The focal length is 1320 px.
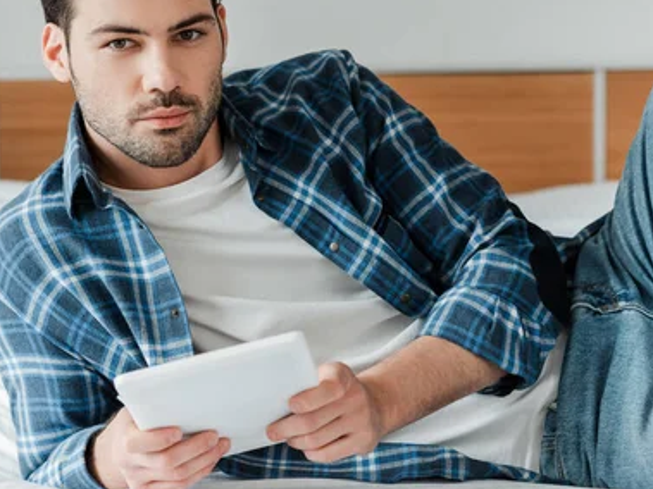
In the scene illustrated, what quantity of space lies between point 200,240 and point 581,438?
0.44 m

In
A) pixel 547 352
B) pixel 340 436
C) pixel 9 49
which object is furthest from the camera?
pixel 9 49

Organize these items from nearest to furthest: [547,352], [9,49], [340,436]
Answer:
[340,436] < [547,352] < [9,49]

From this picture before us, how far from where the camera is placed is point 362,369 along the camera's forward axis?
1354mm

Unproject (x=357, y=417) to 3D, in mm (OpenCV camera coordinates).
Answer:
(27, 149, 1144)

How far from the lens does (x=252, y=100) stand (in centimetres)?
149

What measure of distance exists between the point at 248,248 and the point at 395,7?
151 cm

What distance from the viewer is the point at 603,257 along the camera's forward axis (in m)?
1.47

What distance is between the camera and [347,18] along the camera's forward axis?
9.15 feet

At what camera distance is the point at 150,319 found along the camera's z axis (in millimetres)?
1298

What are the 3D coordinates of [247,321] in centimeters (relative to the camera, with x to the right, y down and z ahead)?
(-8, 8, 134)

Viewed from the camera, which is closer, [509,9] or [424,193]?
[424,193]

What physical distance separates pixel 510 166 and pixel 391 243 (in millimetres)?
1489

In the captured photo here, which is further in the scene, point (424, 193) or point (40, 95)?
point (40, 95)

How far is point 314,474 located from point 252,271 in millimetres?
228

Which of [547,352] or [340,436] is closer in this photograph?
[340,436]

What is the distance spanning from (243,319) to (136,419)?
306mm

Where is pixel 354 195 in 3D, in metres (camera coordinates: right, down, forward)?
(0.03, -0.05, 1.45)

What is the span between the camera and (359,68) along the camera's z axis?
1554 millimetres

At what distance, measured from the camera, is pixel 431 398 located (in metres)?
1.25

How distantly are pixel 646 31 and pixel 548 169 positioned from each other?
363 millimetres

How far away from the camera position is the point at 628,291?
1.39 meters

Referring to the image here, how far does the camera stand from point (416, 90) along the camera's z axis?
2.83 m
